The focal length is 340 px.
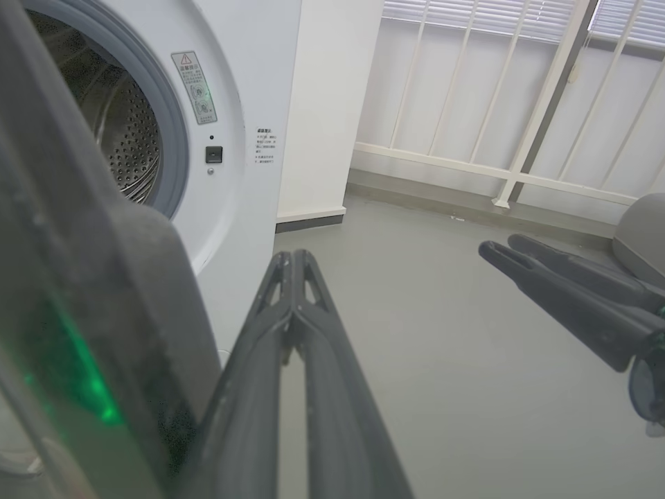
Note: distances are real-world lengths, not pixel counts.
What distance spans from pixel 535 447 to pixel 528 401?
11.8 cm

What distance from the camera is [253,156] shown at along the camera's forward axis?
1.453 ft

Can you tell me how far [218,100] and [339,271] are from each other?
30.67 inches

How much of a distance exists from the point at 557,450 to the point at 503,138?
143.8cm

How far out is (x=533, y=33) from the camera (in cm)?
146.8

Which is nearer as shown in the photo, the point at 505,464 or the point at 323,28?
the point at 505,464

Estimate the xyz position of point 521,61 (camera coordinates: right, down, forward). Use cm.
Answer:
(83.3, -83.2, 153.4)

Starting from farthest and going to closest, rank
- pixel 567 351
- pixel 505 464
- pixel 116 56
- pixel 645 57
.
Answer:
pixel 645 57, pixel 567 351, pixel 505 464, pixel 116 56

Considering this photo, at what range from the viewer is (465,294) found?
1.144 meters

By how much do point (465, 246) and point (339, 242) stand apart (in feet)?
1.764

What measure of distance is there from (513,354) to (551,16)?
1404 mm

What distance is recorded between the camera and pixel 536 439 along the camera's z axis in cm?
73.0

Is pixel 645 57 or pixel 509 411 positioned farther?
pixel 645 57

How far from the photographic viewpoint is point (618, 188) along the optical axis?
5.570ft

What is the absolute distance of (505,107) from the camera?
165.2 centimetres

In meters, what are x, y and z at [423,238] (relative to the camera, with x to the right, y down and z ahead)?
(0.366, -0.043, 1.426)

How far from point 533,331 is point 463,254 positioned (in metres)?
0.412

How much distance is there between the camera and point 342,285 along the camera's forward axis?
105.0cm

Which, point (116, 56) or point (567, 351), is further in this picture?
point (567, 351)

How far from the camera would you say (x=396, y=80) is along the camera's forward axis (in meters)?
1.724

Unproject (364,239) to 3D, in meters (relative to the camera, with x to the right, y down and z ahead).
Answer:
(0.118, -0.037, 1.335)

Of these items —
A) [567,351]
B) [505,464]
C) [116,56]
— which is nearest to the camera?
[116,56]

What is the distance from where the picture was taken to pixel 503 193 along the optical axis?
1.840 m
